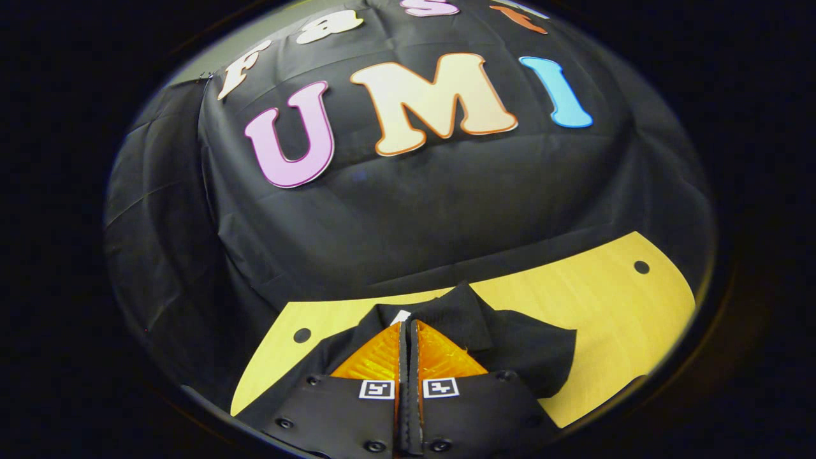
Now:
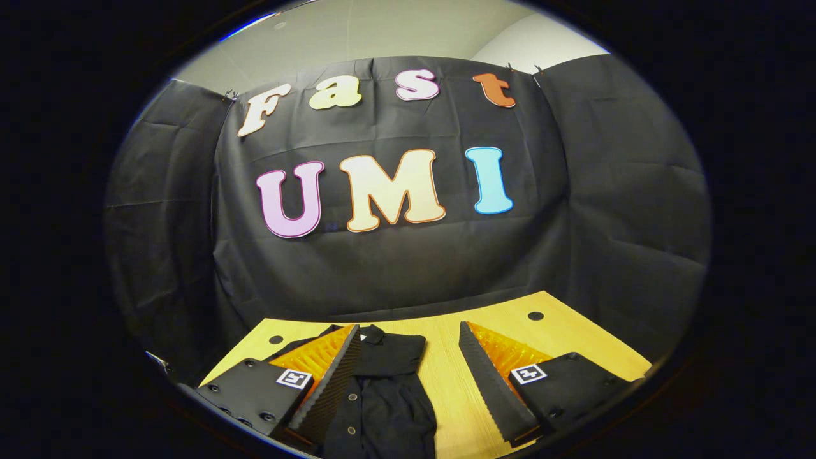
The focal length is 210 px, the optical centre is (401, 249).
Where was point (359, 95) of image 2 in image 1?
[360, 19]
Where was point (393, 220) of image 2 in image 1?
[445, 133]
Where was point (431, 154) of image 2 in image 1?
[477, 58]
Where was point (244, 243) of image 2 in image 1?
[246, 210]
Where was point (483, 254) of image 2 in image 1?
[568, 182]
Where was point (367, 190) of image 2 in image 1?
[398, 99]
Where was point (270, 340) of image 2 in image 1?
[295, 337]
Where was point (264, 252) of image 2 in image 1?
[271, 214]
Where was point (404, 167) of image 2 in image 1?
[445, 70]
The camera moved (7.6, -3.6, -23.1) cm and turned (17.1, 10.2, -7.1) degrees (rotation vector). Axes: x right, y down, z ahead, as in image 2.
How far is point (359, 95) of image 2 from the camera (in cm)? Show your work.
Same point in image 1: (360, 19)
Lens distortion: too large to triangulate
Depth by eye ≈ 62.4 cm
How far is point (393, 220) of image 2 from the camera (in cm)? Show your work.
Same point in image 1: (445, 133)
Lens distortion: too large to triangulate
Depth by eye ≈ 72.9 cm
